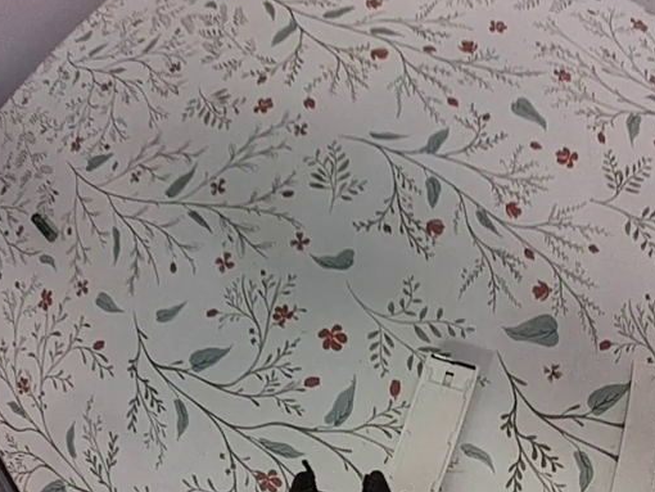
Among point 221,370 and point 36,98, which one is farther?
point 36,98

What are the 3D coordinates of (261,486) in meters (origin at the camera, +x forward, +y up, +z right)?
(0.232, -0.142, -0.040)

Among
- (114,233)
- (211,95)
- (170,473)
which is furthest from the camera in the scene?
(211,95)

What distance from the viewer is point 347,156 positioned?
30.6 cm

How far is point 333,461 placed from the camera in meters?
0.230

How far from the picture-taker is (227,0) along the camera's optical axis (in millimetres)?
422

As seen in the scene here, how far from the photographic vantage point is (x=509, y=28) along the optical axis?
324mm

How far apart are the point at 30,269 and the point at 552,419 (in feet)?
1.408

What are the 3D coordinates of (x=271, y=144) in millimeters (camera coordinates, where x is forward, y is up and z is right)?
(325, 77, -42)

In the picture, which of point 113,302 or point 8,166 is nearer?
point 113,302

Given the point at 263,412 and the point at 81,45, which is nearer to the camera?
the point at 263,412

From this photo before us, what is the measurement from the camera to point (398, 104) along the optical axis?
0.314 m

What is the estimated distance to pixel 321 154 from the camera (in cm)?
31.1

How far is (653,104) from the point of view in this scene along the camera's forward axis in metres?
0.268

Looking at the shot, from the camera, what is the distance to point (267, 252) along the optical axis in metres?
0.290

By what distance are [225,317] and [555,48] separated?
13.15 inches

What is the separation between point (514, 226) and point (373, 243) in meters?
0.091

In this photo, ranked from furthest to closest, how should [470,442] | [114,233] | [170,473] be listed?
[114,233]
[170,473]
[470,442]

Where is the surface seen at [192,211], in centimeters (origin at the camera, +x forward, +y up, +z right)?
(31.8, 2.6, -10.2)

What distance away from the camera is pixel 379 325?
25.5 cm

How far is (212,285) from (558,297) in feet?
0.730

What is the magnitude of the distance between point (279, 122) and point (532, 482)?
0.302 m
